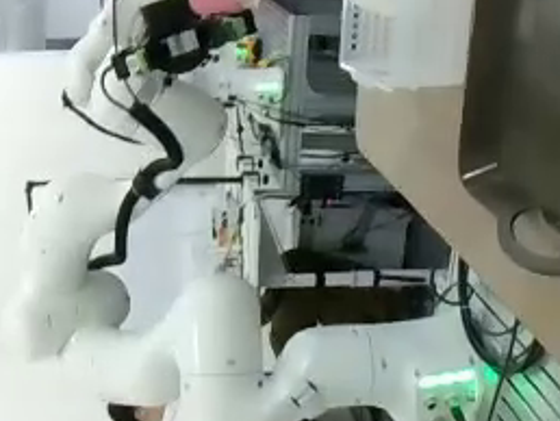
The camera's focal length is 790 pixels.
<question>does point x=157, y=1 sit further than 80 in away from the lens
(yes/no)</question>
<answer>no</answer>
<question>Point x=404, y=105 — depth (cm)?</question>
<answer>about 93.4 cm</answer>
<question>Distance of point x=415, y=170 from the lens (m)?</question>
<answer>about 0.888 m</answer>
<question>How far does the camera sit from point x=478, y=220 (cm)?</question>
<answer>about 70.2 cm</answer>
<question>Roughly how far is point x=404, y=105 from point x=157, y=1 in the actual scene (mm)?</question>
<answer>about 317 mm</answer>
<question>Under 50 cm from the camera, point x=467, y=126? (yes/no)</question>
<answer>no</answer>
